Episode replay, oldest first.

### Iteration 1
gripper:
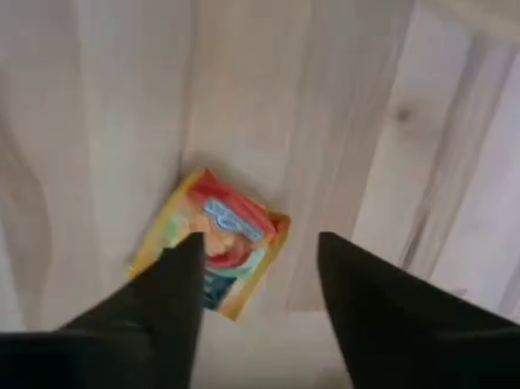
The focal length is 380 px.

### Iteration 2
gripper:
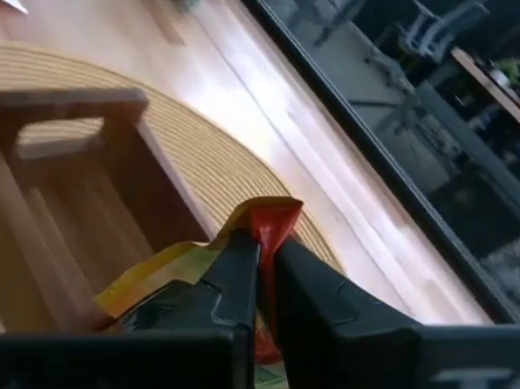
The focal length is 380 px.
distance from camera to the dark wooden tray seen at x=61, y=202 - 0.183 m.
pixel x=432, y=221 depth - 0.435 m.
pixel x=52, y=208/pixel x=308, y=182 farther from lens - Pixel x=308, y=182.
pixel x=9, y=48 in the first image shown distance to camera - 0.139 m.
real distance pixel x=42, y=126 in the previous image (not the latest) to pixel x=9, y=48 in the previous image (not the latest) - 0.032 m.
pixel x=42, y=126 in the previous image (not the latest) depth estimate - 0.156 m.
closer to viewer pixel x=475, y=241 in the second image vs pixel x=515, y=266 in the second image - Pixel x=475, y=241 in the second image.
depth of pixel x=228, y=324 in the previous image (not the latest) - 0.233 m.
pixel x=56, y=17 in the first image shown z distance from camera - 0.137 m.
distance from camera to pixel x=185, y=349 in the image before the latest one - 0.078 m.
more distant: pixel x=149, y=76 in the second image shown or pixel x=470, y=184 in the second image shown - Pixel x=470, y=184 in the second image shown.
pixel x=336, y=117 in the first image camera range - 0.179 m.
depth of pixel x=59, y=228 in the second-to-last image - 0.181 m.
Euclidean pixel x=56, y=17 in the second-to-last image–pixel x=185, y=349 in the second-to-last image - 0.131 m.
